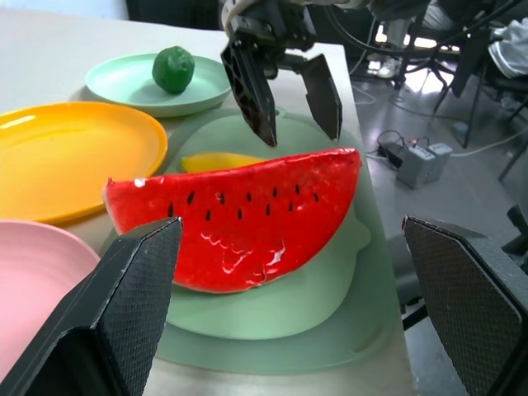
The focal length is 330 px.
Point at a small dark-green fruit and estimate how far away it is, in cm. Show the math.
Position in the image: (173, 70)
Opposite edges: (173, 46), (173, 93)
Apparent size = 93 - 46 = 47 px
Real size: about 5.7 cm
Distance from the camera = focal length * real size / apparent size = 330 * 5.7 / 47 = 40.0 cm
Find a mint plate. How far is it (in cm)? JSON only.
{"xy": [124, 82], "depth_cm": 44.8}
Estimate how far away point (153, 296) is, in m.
0.078
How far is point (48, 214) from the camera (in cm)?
22.5
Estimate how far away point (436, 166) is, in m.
1.513
